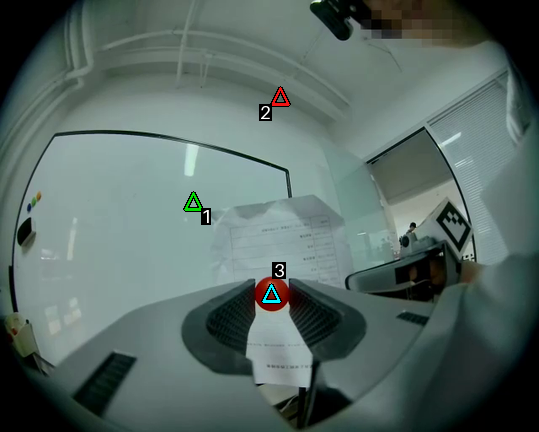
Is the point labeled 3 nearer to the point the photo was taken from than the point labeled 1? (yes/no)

yes

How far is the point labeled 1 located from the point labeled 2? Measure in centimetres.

215.2 centimeters

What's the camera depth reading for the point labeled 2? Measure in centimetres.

151.8 centimeters

